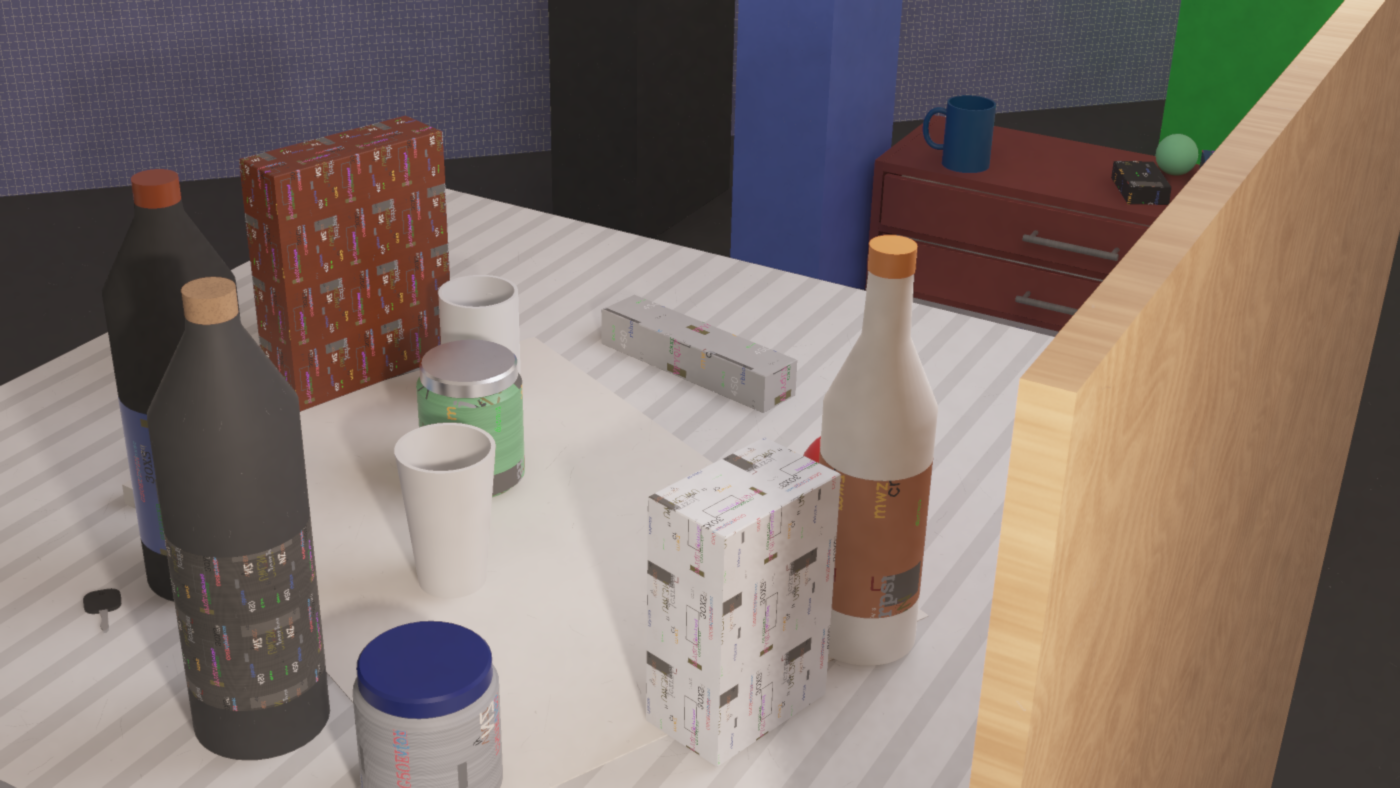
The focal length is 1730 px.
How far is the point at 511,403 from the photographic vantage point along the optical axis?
1352 millimetres

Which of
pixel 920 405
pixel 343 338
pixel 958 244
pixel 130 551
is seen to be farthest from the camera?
pixel 958 244

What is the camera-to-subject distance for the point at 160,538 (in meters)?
1.22

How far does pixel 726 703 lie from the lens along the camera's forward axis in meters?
1.08

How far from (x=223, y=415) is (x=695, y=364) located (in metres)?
0.62

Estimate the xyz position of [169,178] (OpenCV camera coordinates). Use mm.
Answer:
(-349, -142, 1136)

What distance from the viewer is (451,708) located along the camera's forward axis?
100.9 centimetres

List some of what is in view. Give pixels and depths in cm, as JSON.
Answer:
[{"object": "jar", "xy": [428, 709], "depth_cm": 100.4}, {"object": "bottle", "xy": [238, 535], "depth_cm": 102.2}]

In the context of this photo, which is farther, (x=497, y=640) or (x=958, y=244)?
(x=958, y=244)

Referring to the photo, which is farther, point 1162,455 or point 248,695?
point 248,695

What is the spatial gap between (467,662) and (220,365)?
0.23 metres

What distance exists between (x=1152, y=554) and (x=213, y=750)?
62.7cm

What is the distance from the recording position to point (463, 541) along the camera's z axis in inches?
48.58

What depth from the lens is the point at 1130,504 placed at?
70.9cm

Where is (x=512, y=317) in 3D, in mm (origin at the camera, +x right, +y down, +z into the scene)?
(-160, -65, 1474)

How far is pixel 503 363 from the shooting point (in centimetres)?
135.5

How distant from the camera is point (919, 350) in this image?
5.351 ft

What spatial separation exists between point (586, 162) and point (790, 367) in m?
2.38
